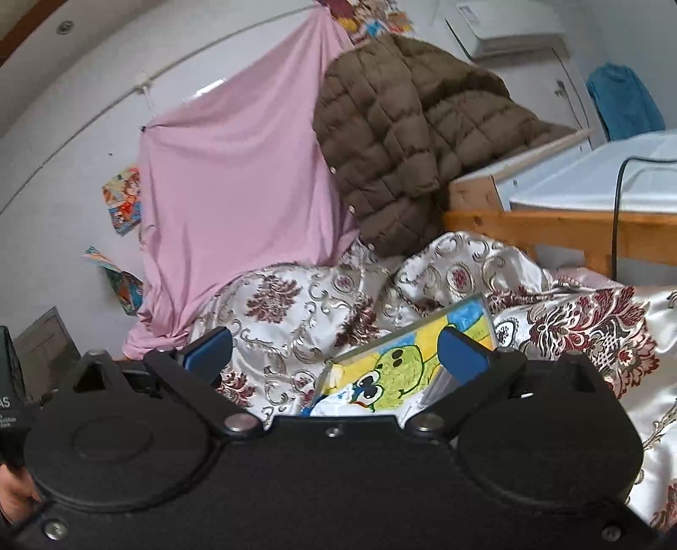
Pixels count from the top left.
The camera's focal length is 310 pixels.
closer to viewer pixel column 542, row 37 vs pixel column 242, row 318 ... Pixel column 242, row 318
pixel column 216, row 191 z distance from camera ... 1233 mm
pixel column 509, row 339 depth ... 364 mm
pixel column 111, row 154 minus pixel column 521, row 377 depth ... 1160 mm
